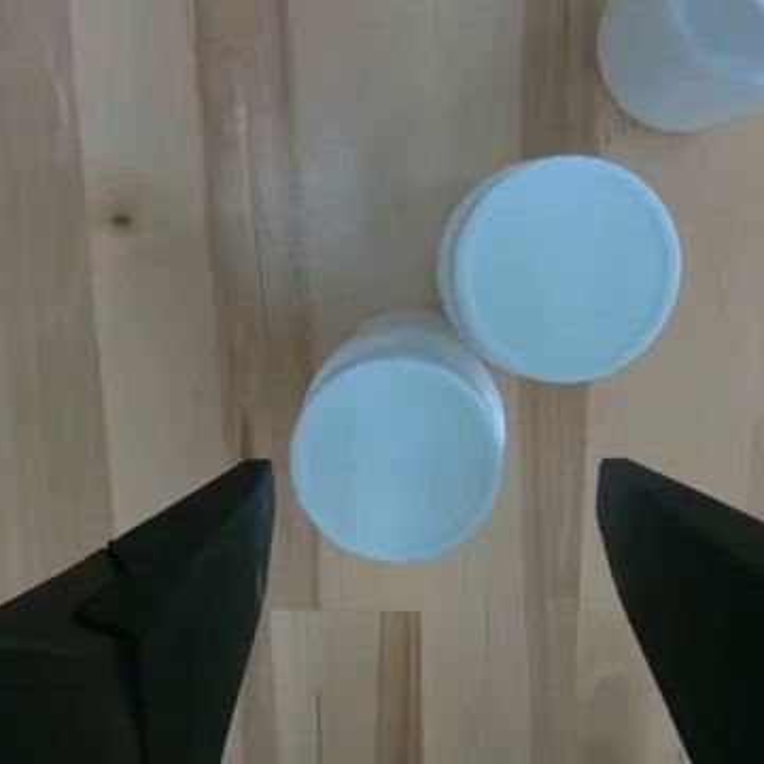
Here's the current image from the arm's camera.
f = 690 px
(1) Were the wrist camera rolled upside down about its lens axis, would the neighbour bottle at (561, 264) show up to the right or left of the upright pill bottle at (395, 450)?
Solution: left
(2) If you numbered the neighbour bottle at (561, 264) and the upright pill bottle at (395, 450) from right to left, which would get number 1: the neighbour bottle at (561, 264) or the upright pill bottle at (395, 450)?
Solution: the neighbour bottle
